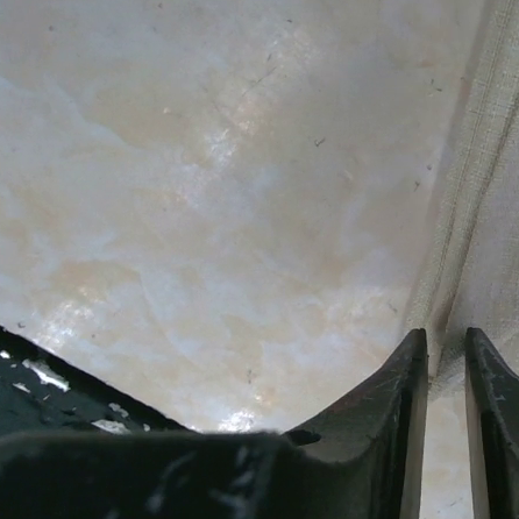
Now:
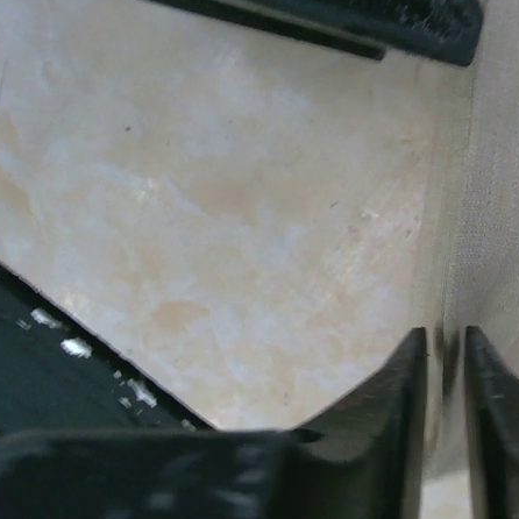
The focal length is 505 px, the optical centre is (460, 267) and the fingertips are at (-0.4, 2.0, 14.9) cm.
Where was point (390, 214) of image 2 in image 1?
[395, 158]
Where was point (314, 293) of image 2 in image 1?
[291, 255]
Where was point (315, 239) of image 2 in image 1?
[293, 185]
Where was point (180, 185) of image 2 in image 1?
[79, 96]
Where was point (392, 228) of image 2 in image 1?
[396, 178]
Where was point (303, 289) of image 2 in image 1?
[275, 248]
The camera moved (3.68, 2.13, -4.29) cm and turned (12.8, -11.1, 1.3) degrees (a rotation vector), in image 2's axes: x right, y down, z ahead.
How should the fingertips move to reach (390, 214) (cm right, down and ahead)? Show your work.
In image 1: (395, 158)
Lens distortion: small
Without the rotation = (395, 158) rotated by (-12.8, 11.1, -1.3) degrees = (493, 273)
Parallax in x = 493 - 390 = 103 px
Pixels from centre = 493 - 460 = 33 px
Depth = (focal length × move right - pixels from centre × move ahead) / parallax = (505 × 3.68 - 33 × (-4.29)) / 103 = (1858.4 - (-141.57)) / 103 = 1999.97 / 103 = 19.4 cm
Right of the camera = (x - centre x) × depth / focal length = (390 - 460) × 19.4 / 505 = -2.7 cm
Down from the camera = (y - centre y) × depth / focal length = (214 - 267) × 19.4 / 505 = -2.0 cm
From the fingertips = (right, down, depth) - fingertips = (-2.7, -2.0, 19.4) - (-0.4, 2.0, 14.9) = (-2.3, -4.0, 4.5) cm
Is that point where the fingertips would close? no
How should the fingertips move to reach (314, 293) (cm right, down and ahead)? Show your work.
In image 1: (291, 255)
Lens distortion: small
Without the rotation = (291, 255) rotated by (-12.8, 11.1, -1.3) degrees = (394, 370)
Parallax in x = 394 - 314 = 80 px
Pixels from centre = 394 - 460 = -66 px
Depth = (focal length × move right - pixels from centre × move ahead) / parallax = (505 × 3.68 - (-66) × (-4.29)) / 80 = (1858.4 - 283.14) / 80 = 1575.26 / 80 = 19.7 cm
Right of the camera = (x - centre x) × depth / focal length = (314 - 460) × 19.7 / 505 = -5.7 cm
Down from the camera = (y - centre y) × depth / focal length = (293 - 267) × 19.7 / 505 = 1.0 cm
From the fingertips = (right, down, depth) - fingertips = (-5.7, 1.0, 19.7) - (-0.4, 2.0, 14.9) = (-5.3, -1.0, 4.8) cm
Is that point where the fingertips would close? no
